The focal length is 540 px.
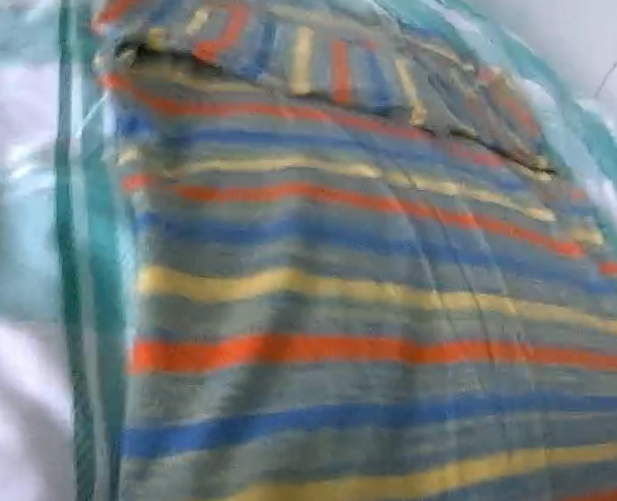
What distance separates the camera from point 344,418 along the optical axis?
0.178m

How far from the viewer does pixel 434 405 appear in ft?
0.659

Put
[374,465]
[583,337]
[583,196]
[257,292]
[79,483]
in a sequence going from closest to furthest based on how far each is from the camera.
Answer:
[79,483] < [374,465] < [257,292] < [583,337] < [583,196]

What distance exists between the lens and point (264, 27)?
402mm

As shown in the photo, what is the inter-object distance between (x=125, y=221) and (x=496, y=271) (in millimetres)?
193

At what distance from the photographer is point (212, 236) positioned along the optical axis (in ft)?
0.702

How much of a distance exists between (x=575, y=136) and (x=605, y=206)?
116 mm

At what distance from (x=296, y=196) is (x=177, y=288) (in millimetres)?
85

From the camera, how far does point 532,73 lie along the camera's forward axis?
2.141ft

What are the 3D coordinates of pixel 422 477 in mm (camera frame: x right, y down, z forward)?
(43, 76, 176)

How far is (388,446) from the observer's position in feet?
0.585

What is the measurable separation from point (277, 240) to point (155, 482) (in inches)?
4.53

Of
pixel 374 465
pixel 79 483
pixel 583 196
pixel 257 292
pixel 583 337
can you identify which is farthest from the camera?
pixel 583 196

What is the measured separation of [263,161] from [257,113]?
0.048 m

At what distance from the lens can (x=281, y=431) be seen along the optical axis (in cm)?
16.4

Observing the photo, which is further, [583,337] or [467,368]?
[583,337]

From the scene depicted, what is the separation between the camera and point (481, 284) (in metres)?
0.269

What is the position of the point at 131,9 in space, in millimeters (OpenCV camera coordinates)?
(-115, -180, 353)

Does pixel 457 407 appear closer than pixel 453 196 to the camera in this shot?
Yes

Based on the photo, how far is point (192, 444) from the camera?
14.9cm

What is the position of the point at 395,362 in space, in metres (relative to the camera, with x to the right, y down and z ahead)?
(0.034, 0.042, 0.206)

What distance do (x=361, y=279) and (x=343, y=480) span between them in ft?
0.298

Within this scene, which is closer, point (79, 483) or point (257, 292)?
point (79, 483)
